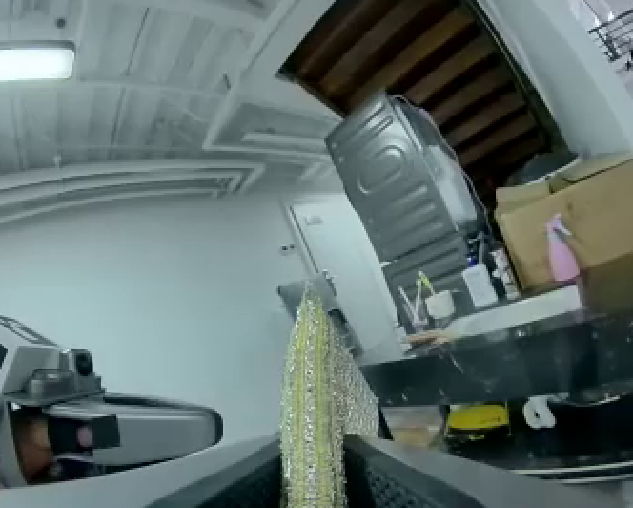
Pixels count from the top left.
1. please estimate depth for the point at x=553, y=111
Roughly 1.98 meters
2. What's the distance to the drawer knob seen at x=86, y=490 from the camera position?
Not in the image
3. Estimate the true distance between the scrubber seen at x=309, y=451 and the point at x=542, y=224.
Roughly 1.08 meters
